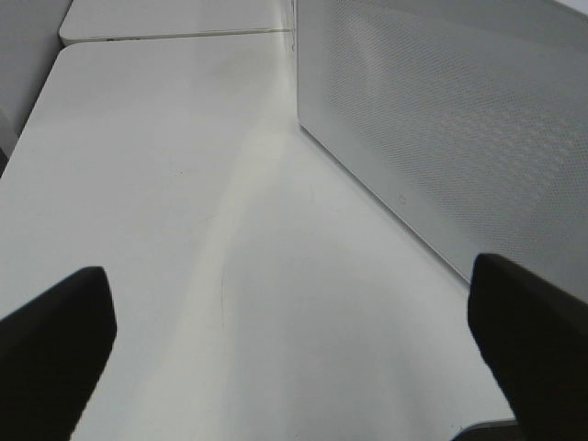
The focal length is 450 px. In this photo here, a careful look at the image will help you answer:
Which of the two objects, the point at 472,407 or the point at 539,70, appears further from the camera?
the point at 472,407

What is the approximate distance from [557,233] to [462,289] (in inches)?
4.76

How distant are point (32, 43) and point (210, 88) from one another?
0.264 meters

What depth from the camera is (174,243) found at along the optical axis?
0.441m

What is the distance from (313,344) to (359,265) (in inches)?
3.45

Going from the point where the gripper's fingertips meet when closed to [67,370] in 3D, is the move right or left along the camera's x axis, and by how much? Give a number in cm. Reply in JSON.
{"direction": "left", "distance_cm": 4.9}

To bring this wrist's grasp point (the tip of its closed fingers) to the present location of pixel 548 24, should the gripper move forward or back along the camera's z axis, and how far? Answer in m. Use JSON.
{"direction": "forward", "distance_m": 0.120}

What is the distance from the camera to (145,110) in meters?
0.583

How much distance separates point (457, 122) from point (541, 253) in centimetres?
10.5

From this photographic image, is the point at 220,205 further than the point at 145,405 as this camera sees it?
Yes

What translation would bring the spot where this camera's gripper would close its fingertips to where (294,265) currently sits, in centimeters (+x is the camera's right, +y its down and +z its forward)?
(0.2, 2.9, 29.8)

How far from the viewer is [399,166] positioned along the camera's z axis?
0.409m

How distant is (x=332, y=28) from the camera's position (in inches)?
16.19

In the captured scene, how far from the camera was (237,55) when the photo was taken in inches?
25.97

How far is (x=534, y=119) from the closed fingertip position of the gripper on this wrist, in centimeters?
22.3

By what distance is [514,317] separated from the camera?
10.2 cm

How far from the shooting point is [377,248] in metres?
0.427

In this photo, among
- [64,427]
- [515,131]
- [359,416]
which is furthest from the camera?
[359,416]

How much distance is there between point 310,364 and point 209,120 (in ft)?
1.080

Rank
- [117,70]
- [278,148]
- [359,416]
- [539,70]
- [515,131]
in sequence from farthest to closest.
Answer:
[117,70], [278,148], [359,416], [515,131], [539,70]

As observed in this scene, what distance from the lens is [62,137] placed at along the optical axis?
0.554m

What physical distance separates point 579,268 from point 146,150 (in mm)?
440

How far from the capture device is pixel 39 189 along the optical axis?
49.8 centimetres

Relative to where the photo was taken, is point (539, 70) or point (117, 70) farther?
point (117, 70)

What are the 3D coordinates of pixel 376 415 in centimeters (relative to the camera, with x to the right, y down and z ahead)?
(6.1, 15.6, 33.2)

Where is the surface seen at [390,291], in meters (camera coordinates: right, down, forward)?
(0.085, 0.080, 0.397)

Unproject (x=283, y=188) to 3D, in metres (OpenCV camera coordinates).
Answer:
(-0.009, -0.012, 0.484)
